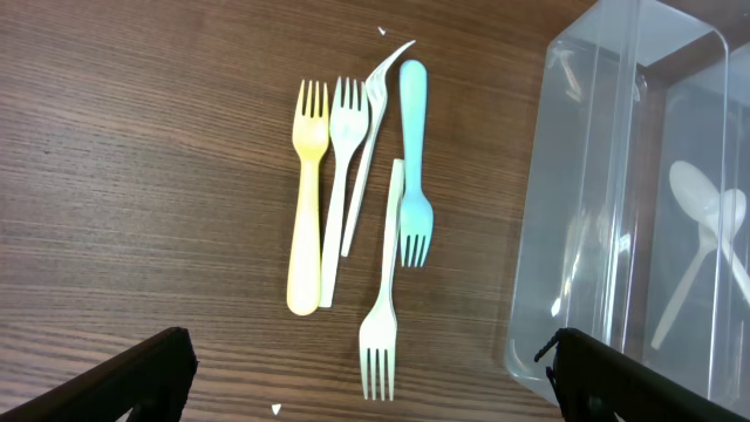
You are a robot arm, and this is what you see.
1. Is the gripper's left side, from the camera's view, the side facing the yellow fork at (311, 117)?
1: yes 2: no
1
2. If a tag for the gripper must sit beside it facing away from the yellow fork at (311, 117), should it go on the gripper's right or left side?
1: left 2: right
2
